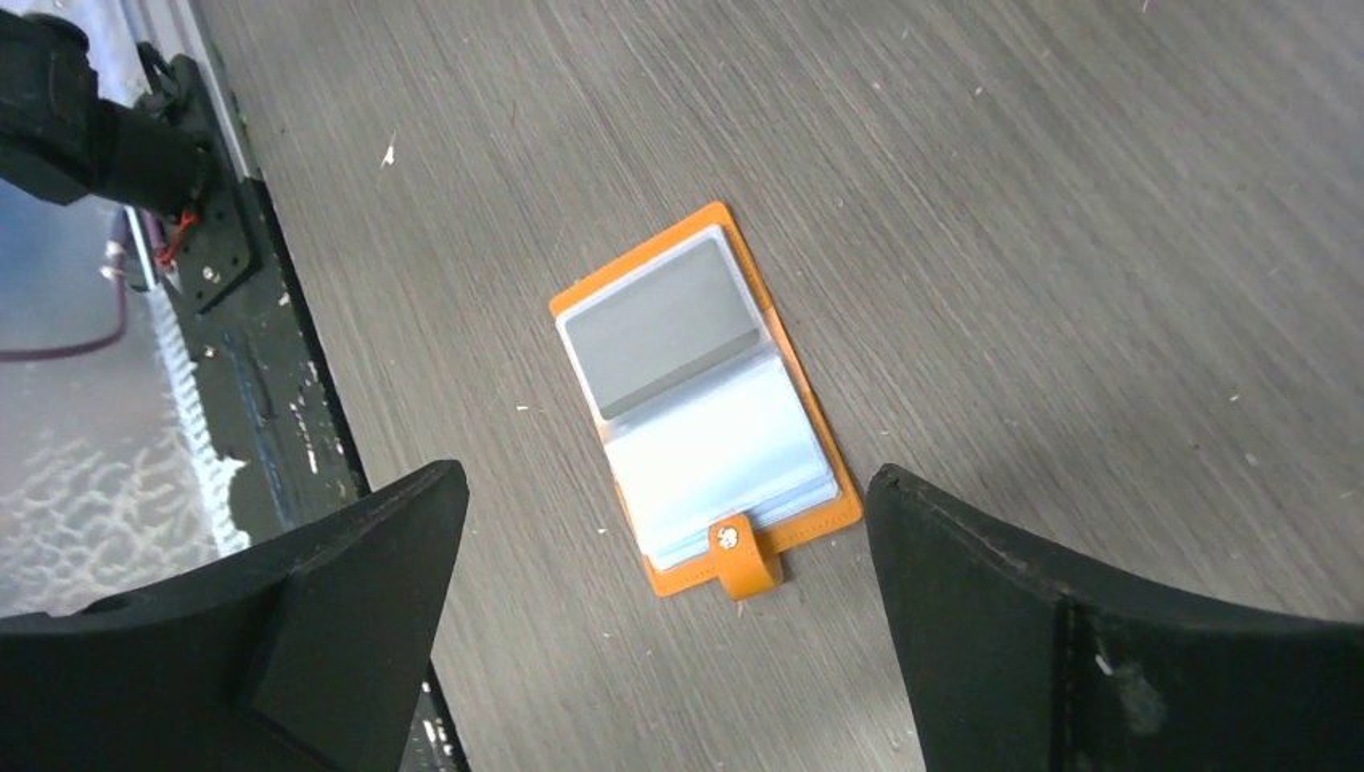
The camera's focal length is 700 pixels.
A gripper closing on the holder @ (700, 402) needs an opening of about 100 mm.
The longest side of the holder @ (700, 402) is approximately 171 mm.
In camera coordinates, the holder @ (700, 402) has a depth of 309 mm.
